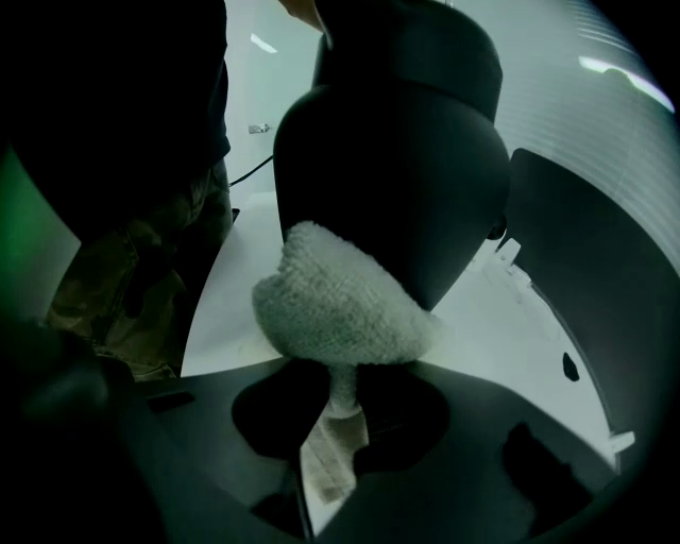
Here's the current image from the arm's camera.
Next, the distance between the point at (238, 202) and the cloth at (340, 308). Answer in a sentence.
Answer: distance from the point at (238, 202) to the cloth at (340, 308) is roughly 1.856 m
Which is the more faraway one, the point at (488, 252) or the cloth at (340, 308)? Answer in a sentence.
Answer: As for the point at (488, 252) and the cloth at (340, 308), the farther away is the point at (488, 252).
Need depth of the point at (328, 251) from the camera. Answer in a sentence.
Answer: The camera sees the point at (328, 251) at a depth of 0.078 m.
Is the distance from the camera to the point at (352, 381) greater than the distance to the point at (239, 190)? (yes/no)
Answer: no
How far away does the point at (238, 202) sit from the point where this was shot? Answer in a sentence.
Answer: Looking through the camera, the point at (238, 202) is about 1.409 m away.
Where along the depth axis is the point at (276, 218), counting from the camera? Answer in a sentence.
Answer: The point at (276, 218) appears at a camera distance of 0.318 m.
